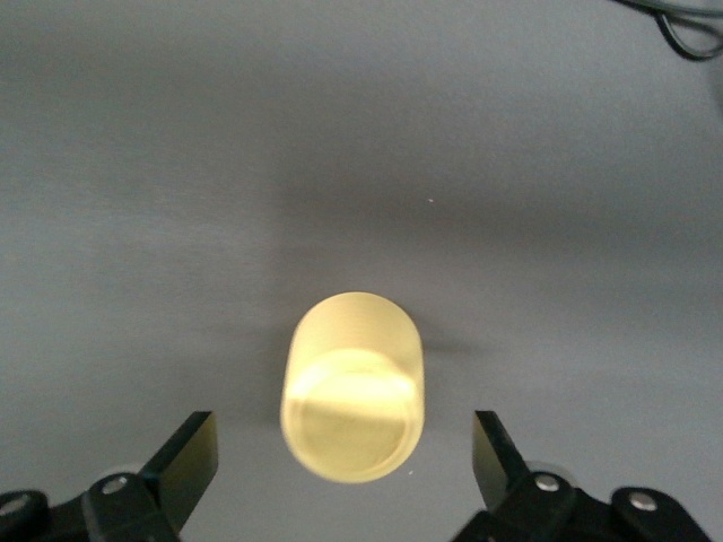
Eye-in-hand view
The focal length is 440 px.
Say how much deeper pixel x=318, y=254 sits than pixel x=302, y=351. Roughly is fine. 5 cm.
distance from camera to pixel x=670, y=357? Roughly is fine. 26 cm.
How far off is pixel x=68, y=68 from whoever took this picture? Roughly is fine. 23 cm.
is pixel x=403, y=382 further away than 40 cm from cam Nope.
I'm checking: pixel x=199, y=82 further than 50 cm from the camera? Nope.
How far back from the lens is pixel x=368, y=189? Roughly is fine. 24 cm.
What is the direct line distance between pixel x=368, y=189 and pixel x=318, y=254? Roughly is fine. 5 cm.
